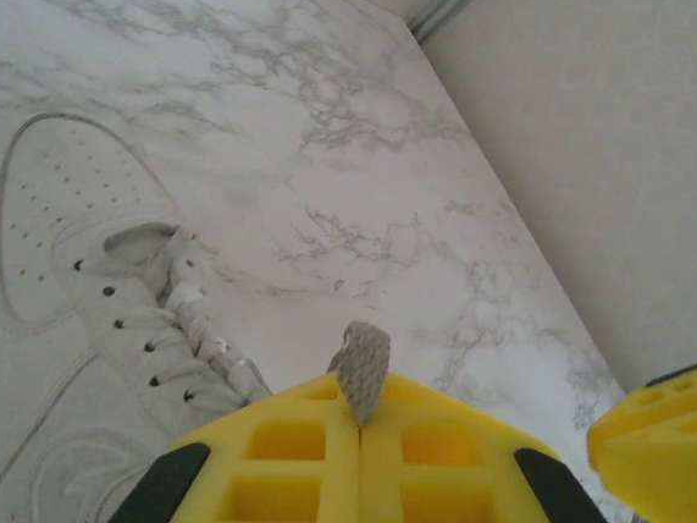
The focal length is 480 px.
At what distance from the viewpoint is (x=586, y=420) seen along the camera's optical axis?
506 mm

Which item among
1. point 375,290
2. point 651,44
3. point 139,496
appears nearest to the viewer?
point 139,496

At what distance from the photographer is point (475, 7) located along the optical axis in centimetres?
72.1

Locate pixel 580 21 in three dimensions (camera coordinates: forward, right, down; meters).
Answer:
(0.633, 0.318, -0.329)

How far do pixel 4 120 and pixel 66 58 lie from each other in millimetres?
66

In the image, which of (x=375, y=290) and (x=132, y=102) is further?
(x=375, y=290)

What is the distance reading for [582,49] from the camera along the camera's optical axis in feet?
2.09

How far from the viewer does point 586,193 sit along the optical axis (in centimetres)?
66.0

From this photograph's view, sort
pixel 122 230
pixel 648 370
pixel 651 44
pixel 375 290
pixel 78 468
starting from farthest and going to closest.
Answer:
pixel 648 370
pixel 651 44
pixel 375 290
pixel 122 230
pixel 78 468

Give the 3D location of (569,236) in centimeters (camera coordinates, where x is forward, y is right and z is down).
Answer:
(68.1, 31.9, -3.6)

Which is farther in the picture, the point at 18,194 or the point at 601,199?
the point at 601,199

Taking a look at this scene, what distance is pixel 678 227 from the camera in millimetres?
600

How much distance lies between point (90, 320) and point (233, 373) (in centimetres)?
5.5

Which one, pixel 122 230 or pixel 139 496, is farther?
pixel 122 230

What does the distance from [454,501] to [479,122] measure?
748 millimetres

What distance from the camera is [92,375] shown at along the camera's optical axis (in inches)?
5.94

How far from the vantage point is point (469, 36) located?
73.4 cm

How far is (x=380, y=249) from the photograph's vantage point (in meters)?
0.40

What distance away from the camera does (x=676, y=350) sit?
62.0 cm

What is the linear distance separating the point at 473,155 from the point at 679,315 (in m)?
0.34

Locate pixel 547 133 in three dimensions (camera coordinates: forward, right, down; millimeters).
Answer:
(680, 289, -185)

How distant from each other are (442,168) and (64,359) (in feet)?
1.58

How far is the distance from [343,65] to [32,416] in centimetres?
46.4
